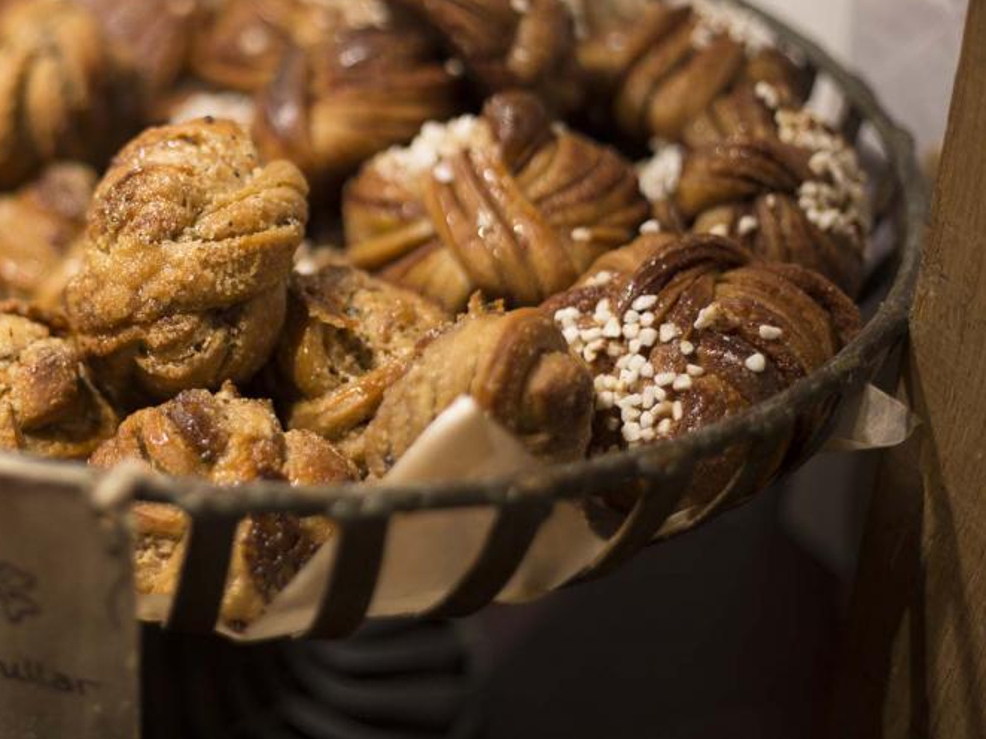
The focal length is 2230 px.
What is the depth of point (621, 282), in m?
0.66
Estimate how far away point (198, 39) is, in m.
0.86
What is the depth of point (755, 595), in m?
0.84
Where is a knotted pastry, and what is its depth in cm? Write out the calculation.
Pixel: (696, 338)
Endpoints: (574, 353), (854, 312)
Apparent size = sqrt((854 - 574)^2 + (353 - 312)^2) = 283 px
True size: about 8.1 cm
Distance from the camera = focal length * true size / apparent size = 2230 * 8.1 / 283 = 63.8 cm
